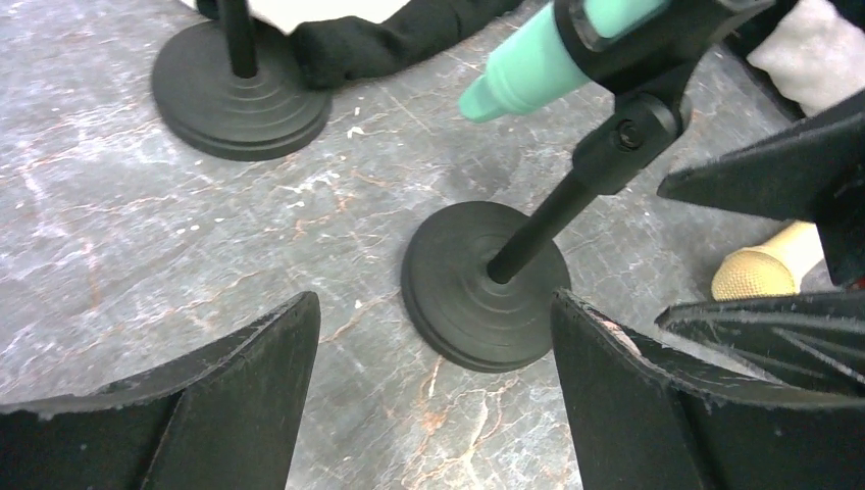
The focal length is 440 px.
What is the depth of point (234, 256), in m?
0.25
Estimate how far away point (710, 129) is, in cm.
42.7
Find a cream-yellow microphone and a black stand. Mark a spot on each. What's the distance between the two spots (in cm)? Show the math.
Cream-yellow microphone: at (764, 270), depth ≈ 30.1 cm
Black stand: at (239, 106), depth ≈ 27.2 cm
Offset in the image plane ≈ 36.3 cm
Depth offset = 30.1 - 27.2 = 2.9 cm
Distance = √(offset in the image plane² + depth offset²) = √(36.3² + 2.9²) = 36.4 cm
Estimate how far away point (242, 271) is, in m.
0.25
